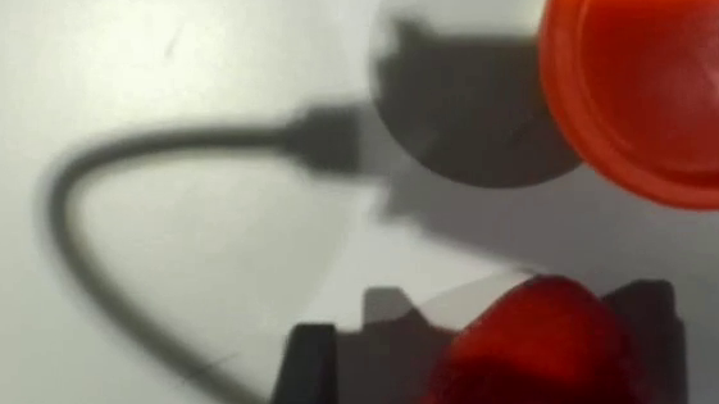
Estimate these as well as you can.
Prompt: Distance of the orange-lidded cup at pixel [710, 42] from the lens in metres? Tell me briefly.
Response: Close to 0.144 meters.

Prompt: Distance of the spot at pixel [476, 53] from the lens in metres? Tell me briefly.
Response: Close to 0.194 meters.

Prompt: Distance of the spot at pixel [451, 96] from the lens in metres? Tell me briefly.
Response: Close to 0.195 meters.

